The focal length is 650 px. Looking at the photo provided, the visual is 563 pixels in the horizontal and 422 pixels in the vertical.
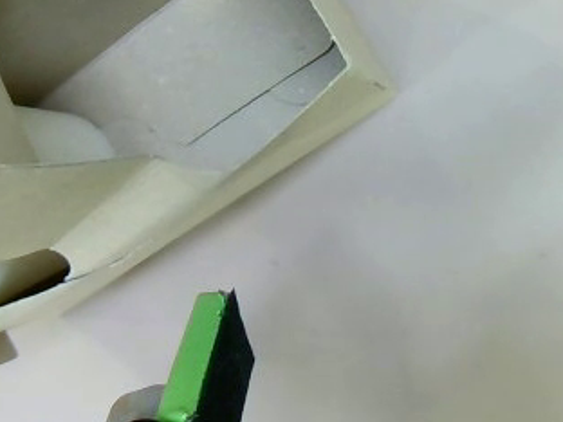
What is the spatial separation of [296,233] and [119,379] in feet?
0.356

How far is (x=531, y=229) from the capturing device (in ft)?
0.738

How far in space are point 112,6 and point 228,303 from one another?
6.06 inches

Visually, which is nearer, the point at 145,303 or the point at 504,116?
the point at 504,116

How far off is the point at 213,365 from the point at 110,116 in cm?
18.0

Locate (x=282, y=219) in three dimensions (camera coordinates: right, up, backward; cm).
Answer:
(0.0, -0.3, -25.4)

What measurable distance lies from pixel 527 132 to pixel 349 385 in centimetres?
11.9

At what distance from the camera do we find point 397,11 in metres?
0.235

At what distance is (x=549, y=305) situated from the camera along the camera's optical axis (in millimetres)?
225

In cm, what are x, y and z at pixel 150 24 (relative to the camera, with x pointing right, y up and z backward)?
(-5.7, 7.7, -26.7)

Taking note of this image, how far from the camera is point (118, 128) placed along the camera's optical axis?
27.5cm

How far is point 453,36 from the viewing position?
9.02 inches

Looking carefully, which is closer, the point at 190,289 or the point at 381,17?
the point at 381,17

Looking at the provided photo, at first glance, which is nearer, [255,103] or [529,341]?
[529,341]

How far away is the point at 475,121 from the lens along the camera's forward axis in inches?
9.01

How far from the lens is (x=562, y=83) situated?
0.218 meters

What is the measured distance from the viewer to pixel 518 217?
0.226 meters

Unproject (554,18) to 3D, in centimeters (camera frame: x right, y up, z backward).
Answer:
(9.9, 7.0, -21.7)

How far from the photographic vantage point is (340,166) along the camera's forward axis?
0.246 m

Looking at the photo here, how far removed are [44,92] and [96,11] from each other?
0.058m
